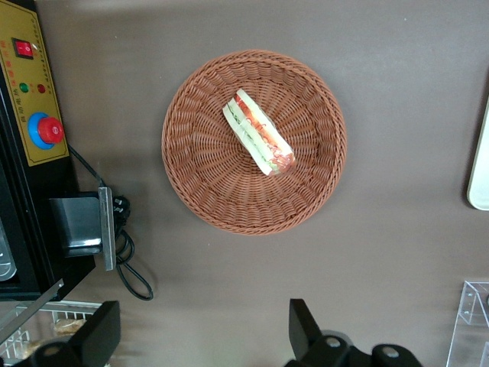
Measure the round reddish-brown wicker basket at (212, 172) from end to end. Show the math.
Physical size: about 28.9 cm
Endpoints: (254, 50), (254, 234)
Size in pixels = 234 - 50 = 184 px
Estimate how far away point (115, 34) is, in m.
0.485
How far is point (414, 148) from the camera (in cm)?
50.8
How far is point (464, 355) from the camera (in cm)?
61.5
